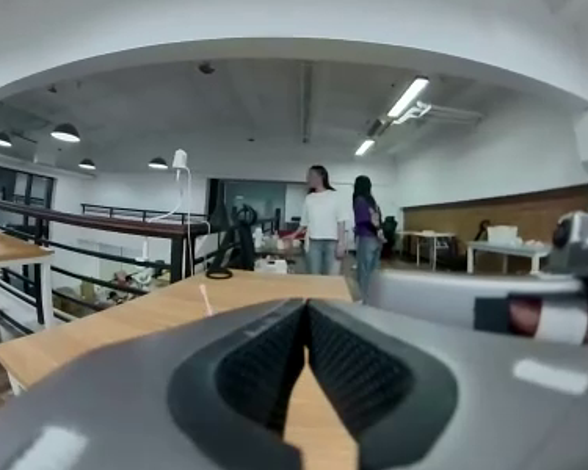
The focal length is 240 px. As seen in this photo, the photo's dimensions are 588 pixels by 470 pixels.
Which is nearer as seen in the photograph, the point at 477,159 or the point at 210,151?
the point at 477,159

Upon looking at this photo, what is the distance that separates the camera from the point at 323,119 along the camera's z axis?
488.9 centimetres

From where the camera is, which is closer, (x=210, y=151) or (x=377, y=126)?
(x=377, y=126)

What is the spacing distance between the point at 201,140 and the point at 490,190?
6407 mm

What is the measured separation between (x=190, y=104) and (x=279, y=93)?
1991 millimetres

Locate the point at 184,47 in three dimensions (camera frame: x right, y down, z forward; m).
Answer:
(-0.722, -1.155, 1.127)

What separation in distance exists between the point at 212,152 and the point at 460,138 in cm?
565.7

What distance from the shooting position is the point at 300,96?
402.0cm

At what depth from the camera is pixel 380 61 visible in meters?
1.224

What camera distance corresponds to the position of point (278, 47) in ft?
3.783

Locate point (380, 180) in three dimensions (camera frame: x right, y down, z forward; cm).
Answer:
(222.7, -133.8, 575.8)

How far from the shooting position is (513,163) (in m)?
2.549

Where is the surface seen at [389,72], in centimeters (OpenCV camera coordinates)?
(150.3, -244.7, 293.4)

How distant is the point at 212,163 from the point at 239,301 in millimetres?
5515

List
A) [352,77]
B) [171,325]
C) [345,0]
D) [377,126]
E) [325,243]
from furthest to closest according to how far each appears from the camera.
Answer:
[377,126] > [352,77] > [325,243] > [345,0] > [171,325]

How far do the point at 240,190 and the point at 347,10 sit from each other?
17.315 feet

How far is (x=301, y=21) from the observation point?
105.5 cm

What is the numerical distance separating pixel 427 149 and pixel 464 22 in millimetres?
4118

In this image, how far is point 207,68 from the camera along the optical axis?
2.299m

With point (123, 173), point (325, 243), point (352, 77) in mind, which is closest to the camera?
point (325, 243)

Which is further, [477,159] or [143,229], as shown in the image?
[477,159]

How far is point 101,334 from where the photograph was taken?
53.3 cm

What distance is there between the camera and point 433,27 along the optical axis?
40.61 inches
